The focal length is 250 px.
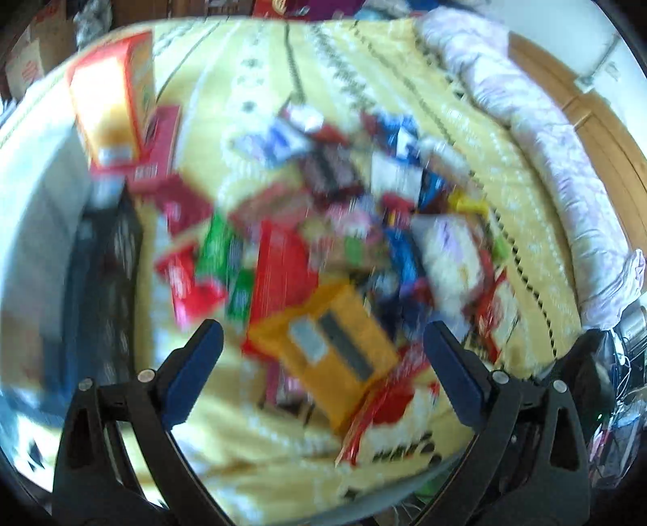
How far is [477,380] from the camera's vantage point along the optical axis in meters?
0.06

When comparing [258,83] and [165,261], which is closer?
[165,261]

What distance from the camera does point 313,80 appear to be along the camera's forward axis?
0.41 meters

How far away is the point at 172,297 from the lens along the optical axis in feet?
0.57

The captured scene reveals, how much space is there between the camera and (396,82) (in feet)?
1.75

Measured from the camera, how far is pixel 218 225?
202 millimetres

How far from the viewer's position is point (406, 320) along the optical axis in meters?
0.21

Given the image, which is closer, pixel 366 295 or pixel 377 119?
pixel 366 295

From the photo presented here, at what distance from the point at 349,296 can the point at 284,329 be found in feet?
0.17

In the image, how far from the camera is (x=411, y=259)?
230 millimetres

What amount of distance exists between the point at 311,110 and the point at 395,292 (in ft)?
0.81

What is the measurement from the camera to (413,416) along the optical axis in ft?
0.58

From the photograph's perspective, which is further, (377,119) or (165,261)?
(377,119)

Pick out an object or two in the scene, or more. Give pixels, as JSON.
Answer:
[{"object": "orange packet", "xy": [336, 352]}]

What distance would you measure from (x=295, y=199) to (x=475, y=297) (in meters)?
0.22

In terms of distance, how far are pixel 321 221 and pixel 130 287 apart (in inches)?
7.09

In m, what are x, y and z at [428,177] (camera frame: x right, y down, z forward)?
(0.140, -0.103, 0.285)

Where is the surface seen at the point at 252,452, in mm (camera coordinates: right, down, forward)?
(-50, 145, 138)
